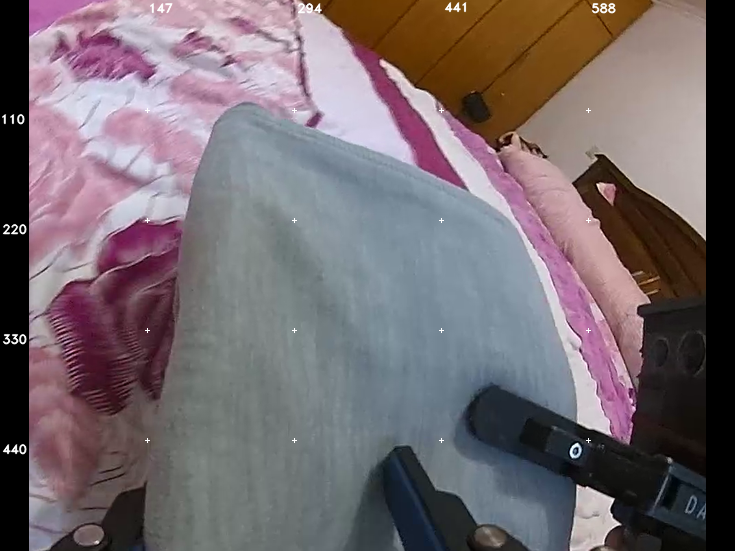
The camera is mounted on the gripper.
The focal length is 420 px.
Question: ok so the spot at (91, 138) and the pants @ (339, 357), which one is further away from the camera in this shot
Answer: The spot at (91, 138)

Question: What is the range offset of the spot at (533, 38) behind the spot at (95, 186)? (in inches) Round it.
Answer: 93 inches

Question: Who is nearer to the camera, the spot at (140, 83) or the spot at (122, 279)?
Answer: The spot at (122, 279)

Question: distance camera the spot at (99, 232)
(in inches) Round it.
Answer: 7 inches

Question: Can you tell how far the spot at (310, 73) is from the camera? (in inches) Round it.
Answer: 23 inches

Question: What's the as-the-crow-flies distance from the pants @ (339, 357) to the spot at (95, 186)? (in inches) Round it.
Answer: 7 inches

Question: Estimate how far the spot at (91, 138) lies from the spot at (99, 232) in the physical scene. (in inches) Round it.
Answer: 3 inches

